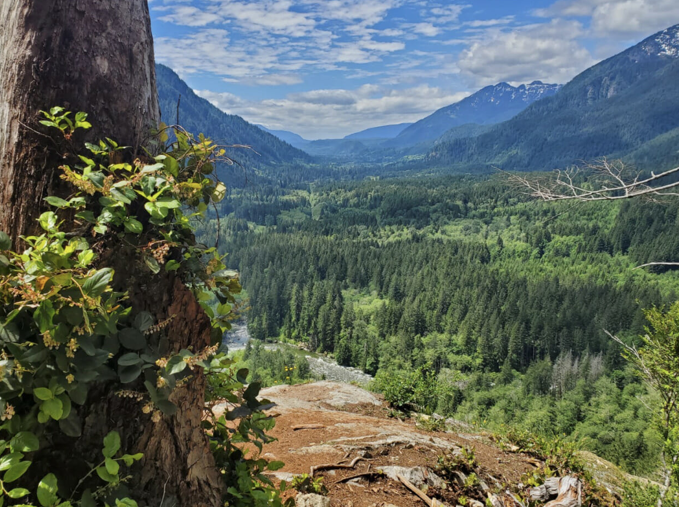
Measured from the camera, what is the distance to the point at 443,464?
657cm

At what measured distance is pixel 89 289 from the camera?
1.70 metres

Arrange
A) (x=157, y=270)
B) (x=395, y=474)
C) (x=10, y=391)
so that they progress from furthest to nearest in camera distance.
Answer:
1. (x=395, y=474)
2. (x=157, y=270)
3. (x=10, y=391)

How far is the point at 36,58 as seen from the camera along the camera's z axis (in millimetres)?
2229

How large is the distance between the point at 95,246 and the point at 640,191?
616 cm

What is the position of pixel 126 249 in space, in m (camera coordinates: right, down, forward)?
(-1.15, -0.02, 2.29)

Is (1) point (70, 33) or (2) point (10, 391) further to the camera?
(1) point (70, 33)

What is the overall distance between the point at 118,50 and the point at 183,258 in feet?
4.13

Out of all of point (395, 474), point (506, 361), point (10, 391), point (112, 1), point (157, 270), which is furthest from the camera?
point (506, 361)

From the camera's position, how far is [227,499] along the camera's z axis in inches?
114

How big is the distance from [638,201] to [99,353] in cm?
680

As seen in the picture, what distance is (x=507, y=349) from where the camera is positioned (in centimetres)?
7980

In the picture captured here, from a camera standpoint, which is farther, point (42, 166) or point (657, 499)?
point (657, 499)

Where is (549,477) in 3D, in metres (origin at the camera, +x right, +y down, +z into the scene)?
(3.37, 3.60, 6.88)

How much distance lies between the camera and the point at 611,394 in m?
60.7

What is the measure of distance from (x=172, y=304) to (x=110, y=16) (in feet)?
5.55

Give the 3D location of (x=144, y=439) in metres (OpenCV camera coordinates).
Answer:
(-1.08, 1.03, 2.34)

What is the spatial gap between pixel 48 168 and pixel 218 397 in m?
1.80

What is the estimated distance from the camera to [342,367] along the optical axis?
73.9 metres

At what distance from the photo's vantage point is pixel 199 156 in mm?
2537

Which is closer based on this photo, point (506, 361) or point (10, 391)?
point (10, 391)

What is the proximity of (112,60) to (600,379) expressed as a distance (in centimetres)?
7965

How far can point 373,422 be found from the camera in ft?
32.6
